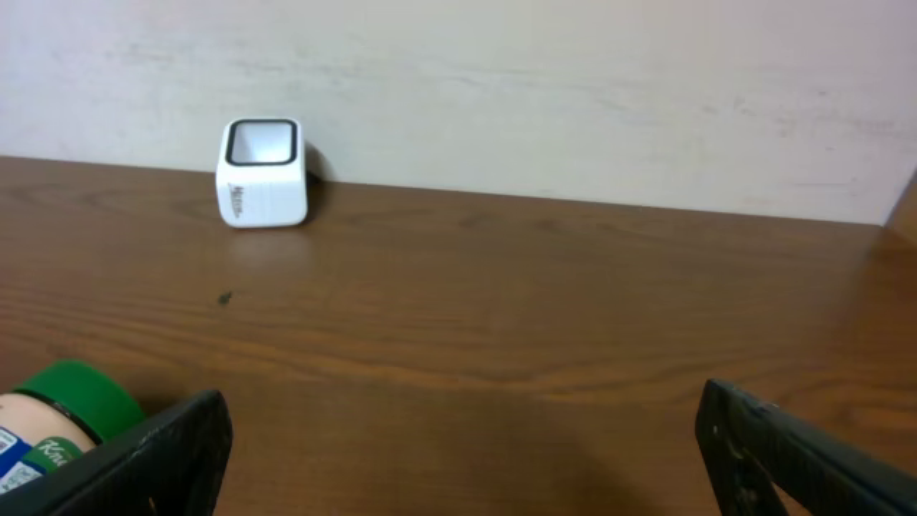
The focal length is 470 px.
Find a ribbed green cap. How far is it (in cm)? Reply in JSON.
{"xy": [72, 384], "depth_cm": 22.2}
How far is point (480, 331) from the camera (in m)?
0.373
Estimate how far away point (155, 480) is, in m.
0.075
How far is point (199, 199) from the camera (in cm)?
53.9
